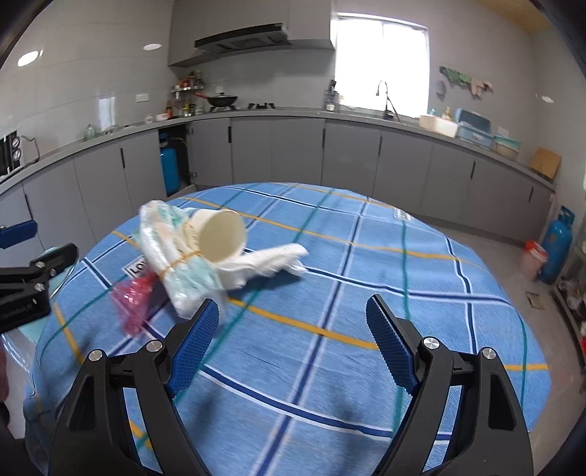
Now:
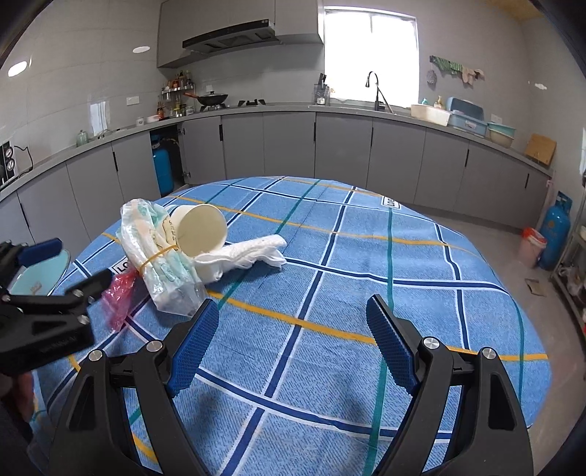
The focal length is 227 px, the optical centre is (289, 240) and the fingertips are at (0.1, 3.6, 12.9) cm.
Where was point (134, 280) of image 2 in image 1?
[153, 285]
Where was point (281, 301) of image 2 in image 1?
[303, 310]
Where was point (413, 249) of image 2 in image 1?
[427, 262]
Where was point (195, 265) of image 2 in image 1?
[218, 272]
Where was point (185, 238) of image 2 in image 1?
[206, 243]
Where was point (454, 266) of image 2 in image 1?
[465, 280]
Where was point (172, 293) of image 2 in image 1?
[195, 300]
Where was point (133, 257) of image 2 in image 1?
[153, 261]
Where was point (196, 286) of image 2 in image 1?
[219, 293]
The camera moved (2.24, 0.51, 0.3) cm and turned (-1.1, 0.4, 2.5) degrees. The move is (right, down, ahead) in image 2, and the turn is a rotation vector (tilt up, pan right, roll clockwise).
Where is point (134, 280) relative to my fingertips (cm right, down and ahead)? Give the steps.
Same point in image 1: (153, 285)
Lens distortion: too large to triangulate
Estimated depth ≈ 18.8 cm
Right of the camera ≈ -15.7 cm
Down from the camera ≈ 4.1 cm
From the fingertips = (right, down, depth) − fingertips = (-15.7, 4.1, 18.8) − (0.1, 3.6, 12.9) = (-15.8, 0.5, 5.9) cm
Is that point where the fingertips would close? no
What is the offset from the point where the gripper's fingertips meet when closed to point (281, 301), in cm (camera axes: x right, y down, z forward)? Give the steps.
Same point in image 1: (303, 310)
Lens distortion: small
Without the rotation = (303, 310) rotated by (1.1, -0.4, -2.5) degrees = (304, 305)
Parallax in x = 304 − 281 = 23 px
Pixels from centre = 304 − 289 = 15 px
Depth = (focal length × move right − pixels from centre × move ahead) / parallax = (227 × 2.24 − 15 × 0.3) / 23 = (508.48 − 4.5) / 23 = 503.98 / 23 = 21.9 cm
Right of the camera ≈ -0.9 cm
Down from the camera ≈ 6.0 cm
From the fingertips = (right, down, depth) − fingertips = (-0.9, 6.0, 21.9) − (0.1, 3.6, 12.9) = (-1.0, 2.4, 9.0) cm
Is that point where the fingertips would close? no
